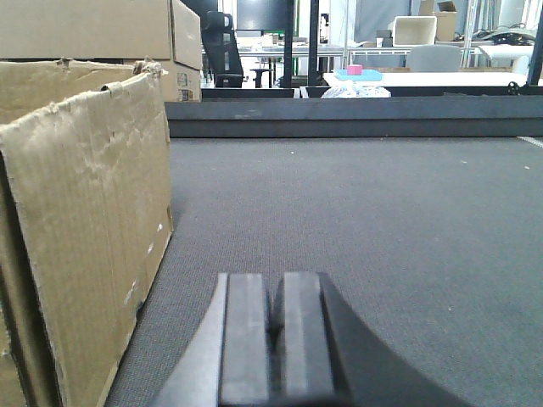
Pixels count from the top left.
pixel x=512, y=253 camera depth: 18 inches.
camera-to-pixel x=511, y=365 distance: 12 inches.
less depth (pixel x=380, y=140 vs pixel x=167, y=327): Pixel x=167, y=327.
